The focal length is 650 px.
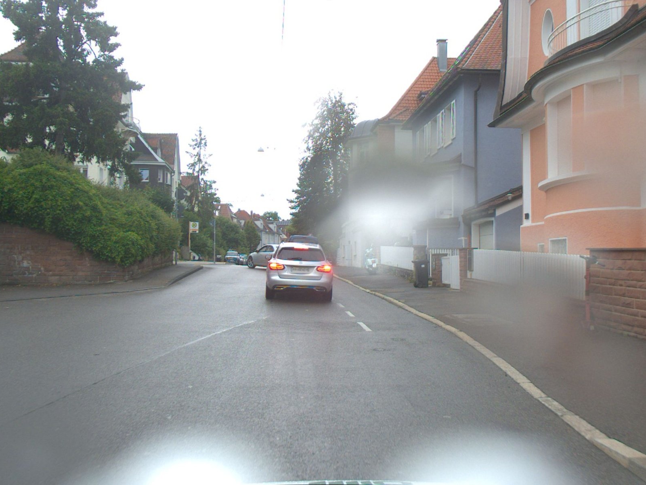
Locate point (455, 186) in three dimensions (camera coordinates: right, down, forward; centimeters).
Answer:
(542, -219, 2668)

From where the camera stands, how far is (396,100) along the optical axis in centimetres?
4252

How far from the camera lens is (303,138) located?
52991mm

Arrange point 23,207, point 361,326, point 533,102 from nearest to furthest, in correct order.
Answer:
point 361,326 < point 533,102 < point 23,207

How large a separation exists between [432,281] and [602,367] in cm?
1581

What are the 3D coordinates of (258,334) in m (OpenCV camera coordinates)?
(-1.08, 1.46, 10.85)

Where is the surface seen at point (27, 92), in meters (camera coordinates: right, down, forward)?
(-12.68, -6.12, 28.03)

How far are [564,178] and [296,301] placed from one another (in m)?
6.97

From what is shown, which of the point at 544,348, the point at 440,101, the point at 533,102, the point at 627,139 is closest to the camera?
the point at 544,348

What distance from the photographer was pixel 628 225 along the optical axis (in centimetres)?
1365

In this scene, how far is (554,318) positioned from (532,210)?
24.1ft

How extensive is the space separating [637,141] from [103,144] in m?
21.7

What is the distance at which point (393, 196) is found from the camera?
40.9m

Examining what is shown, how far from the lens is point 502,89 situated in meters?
19.7

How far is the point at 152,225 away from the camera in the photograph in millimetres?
23917

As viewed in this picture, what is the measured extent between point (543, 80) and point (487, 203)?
983 centimetres

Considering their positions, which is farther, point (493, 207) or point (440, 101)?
point (440, 101)

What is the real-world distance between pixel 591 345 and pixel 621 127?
646 cm

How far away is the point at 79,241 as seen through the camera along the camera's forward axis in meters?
21.9

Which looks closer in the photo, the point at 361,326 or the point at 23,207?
the point at 361,326

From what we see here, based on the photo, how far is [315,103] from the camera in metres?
53.8

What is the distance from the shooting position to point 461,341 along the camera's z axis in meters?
10.4

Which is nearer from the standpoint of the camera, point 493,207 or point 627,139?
point 627,139
